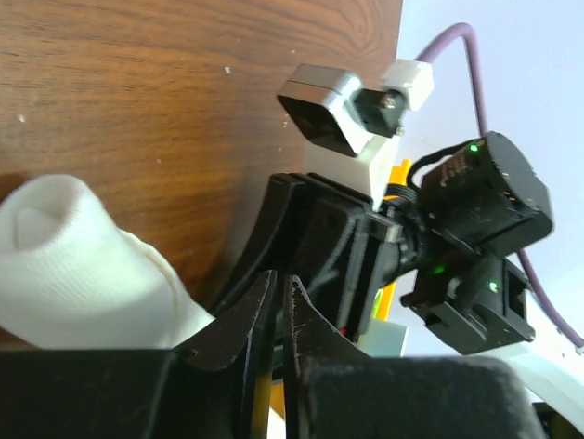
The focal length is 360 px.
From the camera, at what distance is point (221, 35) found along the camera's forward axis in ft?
0.618

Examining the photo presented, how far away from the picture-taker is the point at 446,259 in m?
0.264

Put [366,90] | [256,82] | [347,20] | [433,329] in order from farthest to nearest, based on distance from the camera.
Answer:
1. [347,20]
2. [433,329]
3. [256,82]
4. [366,90]

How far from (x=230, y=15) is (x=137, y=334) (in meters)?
0.163

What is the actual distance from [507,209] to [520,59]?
536 mm

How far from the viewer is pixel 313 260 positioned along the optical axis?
181 mm

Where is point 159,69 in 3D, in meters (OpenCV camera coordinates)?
(-0.056, -0.064, 0.154)

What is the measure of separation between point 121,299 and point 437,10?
2.325 ft

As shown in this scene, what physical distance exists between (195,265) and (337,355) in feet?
0.469

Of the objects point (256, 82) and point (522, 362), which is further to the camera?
point (522, 362)

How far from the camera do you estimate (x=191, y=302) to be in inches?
6.34

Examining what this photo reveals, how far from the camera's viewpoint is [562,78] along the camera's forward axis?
577 millimetres

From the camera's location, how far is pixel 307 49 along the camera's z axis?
0.942 ft

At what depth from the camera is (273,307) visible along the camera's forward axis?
4.11 inches

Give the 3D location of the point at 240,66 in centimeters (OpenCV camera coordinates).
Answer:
(-3.0, -8.8, 20.8)

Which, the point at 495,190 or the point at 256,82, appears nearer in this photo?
the point at 495,190

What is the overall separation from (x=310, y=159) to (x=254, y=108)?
0.172 feet

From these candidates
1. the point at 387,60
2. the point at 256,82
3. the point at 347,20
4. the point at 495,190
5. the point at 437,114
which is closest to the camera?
the point at 495,190

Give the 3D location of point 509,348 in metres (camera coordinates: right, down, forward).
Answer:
(0.165, 0.097, 0.267)

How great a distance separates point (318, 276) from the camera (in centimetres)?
17.8

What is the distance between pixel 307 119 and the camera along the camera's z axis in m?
0.182

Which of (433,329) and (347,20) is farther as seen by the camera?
(347,20)

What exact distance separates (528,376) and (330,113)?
277 millimetres
